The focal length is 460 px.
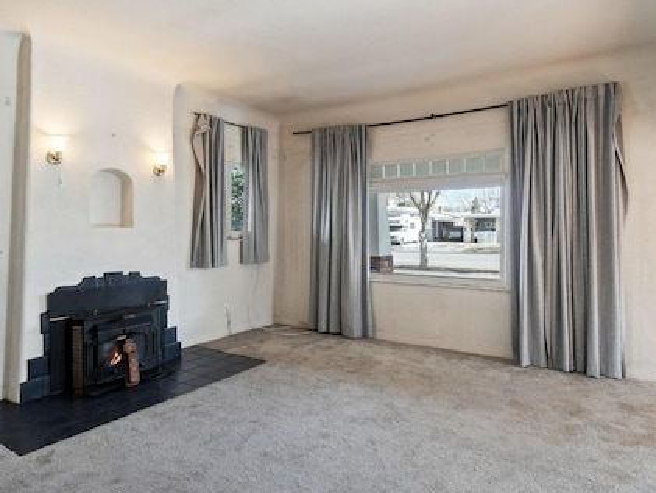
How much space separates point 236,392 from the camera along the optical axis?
3.51 meters

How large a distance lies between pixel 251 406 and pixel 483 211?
3.10 metres

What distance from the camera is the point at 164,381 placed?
3.75 m

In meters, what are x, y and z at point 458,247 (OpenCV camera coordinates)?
(1.41, 0.00, 5.13)

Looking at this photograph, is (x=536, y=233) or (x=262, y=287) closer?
(x=536, y=233)

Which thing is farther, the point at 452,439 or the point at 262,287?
the point at 262,287

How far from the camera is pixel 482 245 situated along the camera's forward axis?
4952 millimetres

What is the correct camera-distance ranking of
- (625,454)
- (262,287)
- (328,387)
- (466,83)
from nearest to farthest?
(625,454)
(328,387)
(466,83)
(262,287)

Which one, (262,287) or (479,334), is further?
(262,287)

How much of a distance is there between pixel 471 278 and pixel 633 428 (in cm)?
208

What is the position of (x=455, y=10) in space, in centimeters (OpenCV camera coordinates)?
(84, -156, 306)

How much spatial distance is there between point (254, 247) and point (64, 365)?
242cm

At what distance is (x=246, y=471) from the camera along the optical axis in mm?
2381

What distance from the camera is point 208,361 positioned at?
4.28 meters

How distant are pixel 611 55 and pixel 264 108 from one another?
3468 millimetres

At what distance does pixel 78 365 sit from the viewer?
3.43 m

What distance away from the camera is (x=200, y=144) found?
469 cm

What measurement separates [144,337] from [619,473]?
332 centimetres

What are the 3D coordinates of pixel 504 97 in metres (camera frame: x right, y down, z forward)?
(1.69, -1.45, 4.54)

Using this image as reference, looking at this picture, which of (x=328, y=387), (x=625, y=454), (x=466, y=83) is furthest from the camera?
(x=466, y=83)

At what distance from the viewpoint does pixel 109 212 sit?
3.99 metres

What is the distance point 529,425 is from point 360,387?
118cm

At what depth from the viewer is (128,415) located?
3.04 meters
